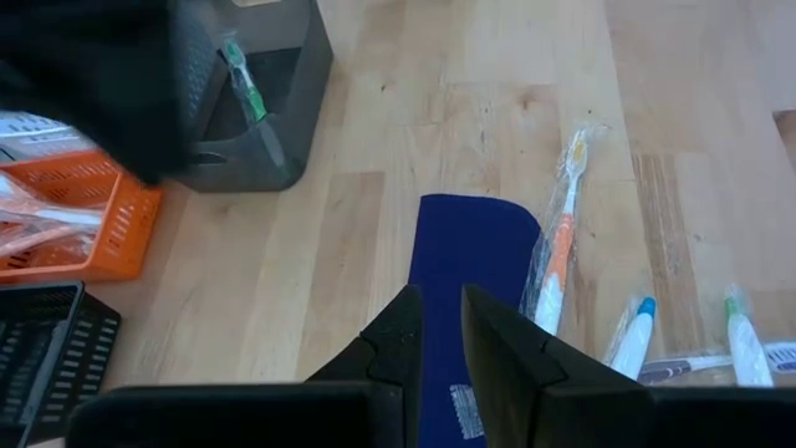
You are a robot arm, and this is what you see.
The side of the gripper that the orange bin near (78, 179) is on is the left.
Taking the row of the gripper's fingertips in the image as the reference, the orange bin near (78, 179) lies above it.
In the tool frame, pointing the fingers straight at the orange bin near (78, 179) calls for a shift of 31.3 cm to the left and 2.9 cm down.
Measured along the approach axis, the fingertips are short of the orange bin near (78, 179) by 26.8 cm.
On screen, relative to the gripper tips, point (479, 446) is lower.
